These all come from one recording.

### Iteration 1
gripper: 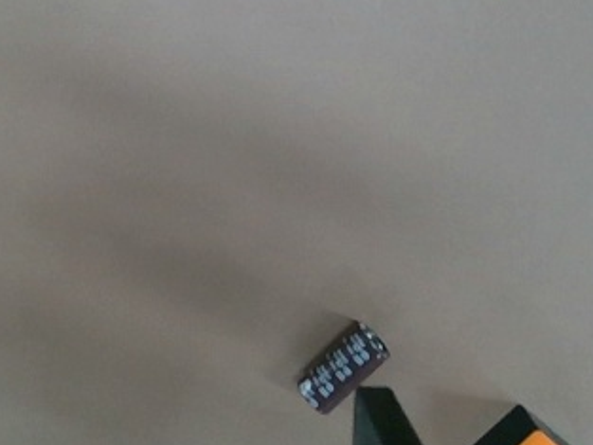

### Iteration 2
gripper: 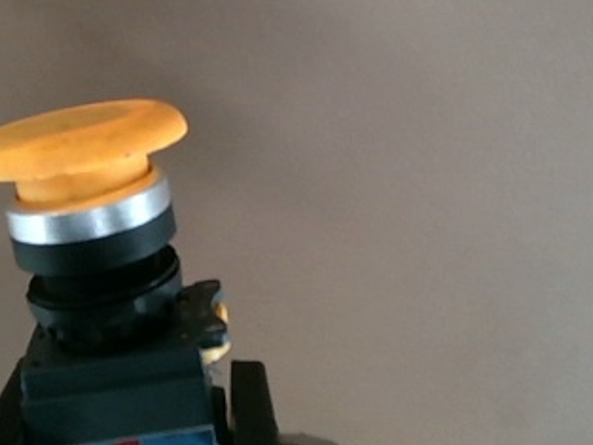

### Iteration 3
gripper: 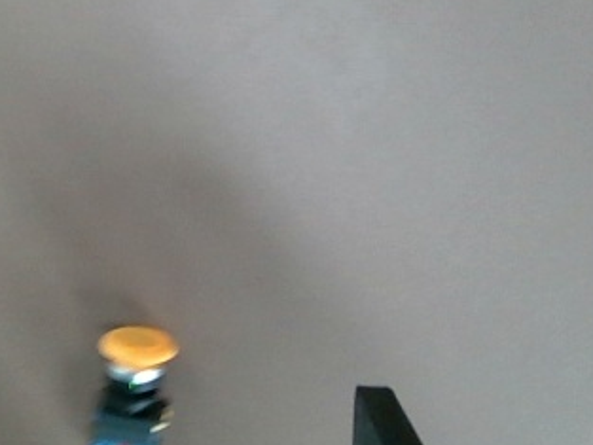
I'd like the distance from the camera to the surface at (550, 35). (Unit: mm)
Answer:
401
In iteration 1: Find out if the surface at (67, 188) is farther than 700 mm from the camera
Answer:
no
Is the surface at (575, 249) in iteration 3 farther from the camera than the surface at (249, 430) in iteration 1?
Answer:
no
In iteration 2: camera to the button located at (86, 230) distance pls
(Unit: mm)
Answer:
133
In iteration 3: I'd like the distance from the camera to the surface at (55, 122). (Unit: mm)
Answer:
388
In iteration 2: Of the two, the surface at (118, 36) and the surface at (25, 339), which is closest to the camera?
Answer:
surface at (118, 36)
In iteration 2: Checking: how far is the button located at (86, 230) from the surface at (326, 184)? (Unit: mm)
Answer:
215
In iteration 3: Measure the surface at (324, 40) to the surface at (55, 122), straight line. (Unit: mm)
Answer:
154
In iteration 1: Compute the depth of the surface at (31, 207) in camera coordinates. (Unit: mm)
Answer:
485
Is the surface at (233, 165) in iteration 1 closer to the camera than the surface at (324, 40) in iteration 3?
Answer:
no
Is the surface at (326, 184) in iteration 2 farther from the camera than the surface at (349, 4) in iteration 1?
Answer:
no
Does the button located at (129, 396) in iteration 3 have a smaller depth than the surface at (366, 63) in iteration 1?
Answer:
yes
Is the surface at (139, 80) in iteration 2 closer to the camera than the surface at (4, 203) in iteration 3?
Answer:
yes
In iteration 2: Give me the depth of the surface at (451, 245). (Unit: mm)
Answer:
366
